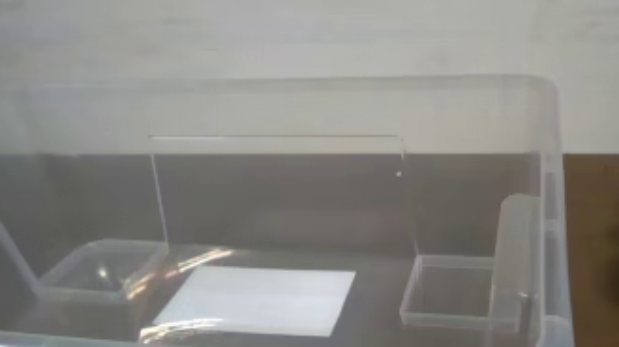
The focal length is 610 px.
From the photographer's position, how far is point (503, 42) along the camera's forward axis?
55.7cm

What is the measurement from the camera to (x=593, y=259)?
41.5 cm

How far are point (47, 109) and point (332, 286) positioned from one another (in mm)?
253

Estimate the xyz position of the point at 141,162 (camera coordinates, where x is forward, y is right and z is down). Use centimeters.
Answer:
(49.9, -12.8, -0.8)

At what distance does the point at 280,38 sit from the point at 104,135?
21.0cm

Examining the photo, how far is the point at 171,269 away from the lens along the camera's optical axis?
486 mm

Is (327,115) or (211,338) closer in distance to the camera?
(211,338)

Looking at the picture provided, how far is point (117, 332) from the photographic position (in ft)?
1.373

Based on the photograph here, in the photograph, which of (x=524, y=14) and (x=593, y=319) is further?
(x=524, y=14)

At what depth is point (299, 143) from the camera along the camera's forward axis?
17.99 inches

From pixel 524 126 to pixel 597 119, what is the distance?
23.0 cm

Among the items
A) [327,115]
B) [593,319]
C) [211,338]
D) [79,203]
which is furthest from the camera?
[79,203]

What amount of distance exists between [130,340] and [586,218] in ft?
1.155

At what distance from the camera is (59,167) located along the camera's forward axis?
0.506 metres

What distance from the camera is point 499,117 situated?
0.382m

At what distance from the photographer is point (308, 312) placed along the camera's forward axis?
404 millimetres

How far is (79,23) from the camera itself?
69.2 centimetres

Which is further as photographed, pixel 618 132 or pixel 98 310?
pixel 618 132

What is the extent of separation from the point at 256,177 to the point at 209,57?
0.749 ft

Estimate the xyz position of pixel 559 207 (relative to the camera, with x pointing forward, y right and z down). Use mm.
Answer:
(226, 98, 13)

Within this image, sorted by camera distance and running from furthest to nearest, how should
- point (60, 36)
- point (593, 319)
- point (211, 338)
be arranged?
point (60, 36) > point (211, 338) > point (593, 319)

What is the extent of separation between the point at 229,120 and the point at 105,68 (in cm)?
29.7

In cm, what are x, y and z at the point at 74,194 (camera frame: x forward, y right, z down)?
(51.6, -18.5, 1.8)
